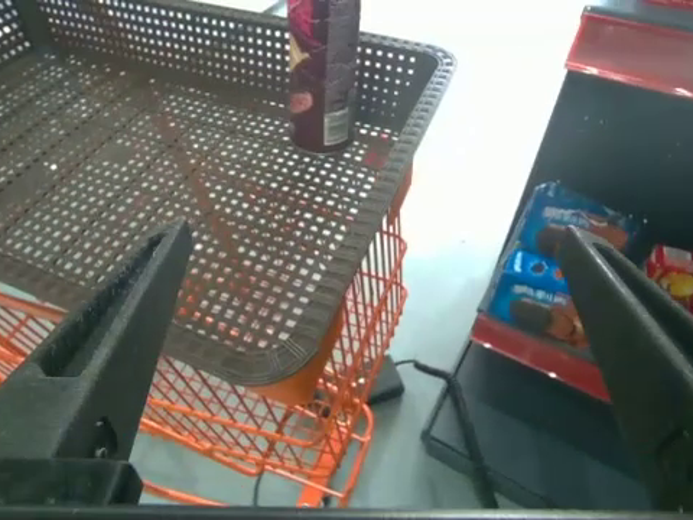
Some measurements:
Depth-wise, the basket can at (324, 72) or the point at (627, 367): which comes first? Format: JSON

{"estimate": "point at (627, 367)"}

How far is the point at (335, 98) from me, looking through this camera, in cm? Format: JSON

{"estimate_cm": 39.3}

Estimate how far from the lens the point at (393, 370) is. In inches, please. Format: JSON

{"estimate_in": 41.1}

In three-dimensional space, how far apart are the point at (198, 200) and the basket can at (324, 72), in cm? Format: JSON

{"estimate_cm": 15.2}

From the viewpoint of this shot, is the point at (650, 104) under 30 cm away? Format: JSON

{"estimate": false}

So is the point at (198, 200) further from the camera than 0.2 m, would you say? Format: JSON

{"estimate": true}

